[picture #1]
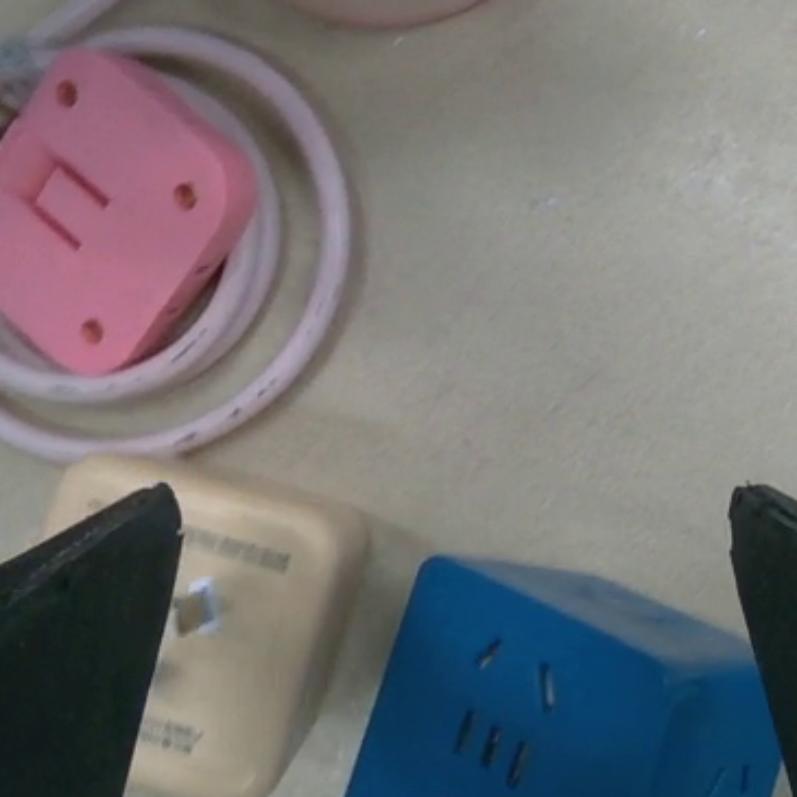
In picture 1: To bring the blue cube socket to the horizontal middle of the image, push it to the left.
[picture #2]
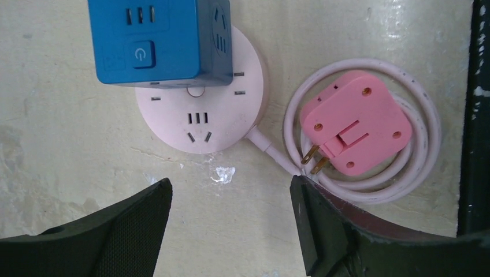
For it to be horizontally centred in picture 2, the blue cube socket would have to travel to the right.
